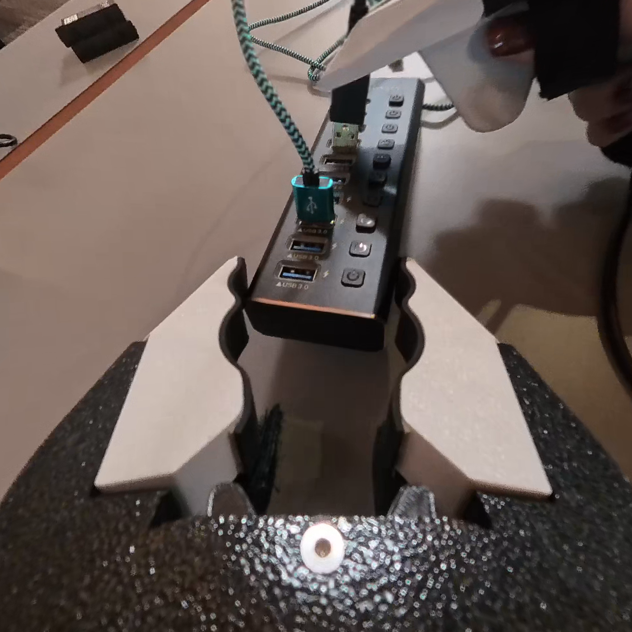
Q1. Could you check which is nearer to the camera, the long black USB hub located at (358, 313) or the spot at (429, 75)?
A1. the long black USB hub located at (358, 313)

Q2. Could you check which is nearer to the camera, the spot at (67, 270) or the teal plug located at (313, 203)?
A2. the teal plug located at (313, 203)

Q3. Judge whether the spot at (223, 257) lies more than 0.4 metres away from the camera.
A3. no

